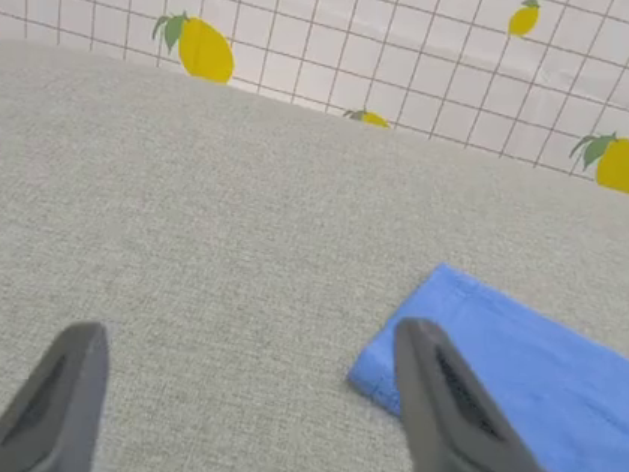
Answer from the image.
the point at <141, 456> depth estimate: 233mm
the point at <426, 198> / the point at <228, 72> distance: 669mm
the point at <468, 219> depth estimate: 417mm
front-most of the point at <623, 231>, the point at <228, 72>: the point at <623, 231>
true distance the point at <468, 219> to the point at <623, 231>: 106mm
